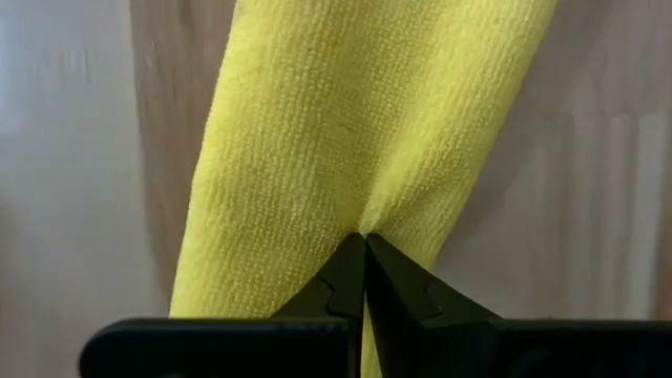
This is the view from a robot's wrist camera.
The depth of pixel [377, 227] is 10.9 centimeters.
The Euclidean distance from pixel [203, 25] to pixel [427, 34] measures 7.2 centimeters.
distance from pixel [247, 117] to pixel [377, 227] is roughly 5.3 centimeters
